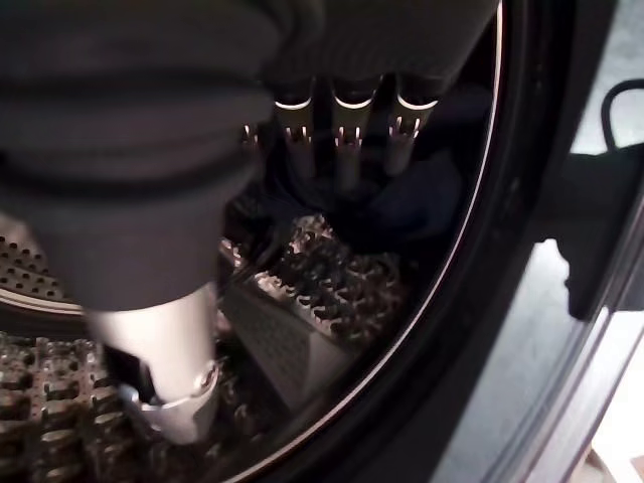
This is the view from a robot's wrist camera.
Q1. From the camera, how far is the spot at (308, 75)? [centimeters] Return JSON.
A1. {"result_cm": 7.3}

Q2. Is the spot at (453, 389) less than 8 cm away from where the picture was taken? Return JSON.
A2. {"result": false}

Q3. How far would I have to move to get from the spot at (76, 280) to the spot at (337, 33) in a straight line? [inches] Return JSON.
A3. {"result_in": 2.7}

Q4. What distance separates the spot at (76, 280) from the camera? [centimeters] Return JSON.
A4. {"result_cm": 6.2}

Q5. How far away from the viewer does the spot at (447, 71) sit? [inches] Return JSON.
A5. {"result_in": 3.0}

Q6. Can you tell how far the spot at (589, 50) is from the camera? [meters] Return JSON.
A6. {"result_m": 0.106}

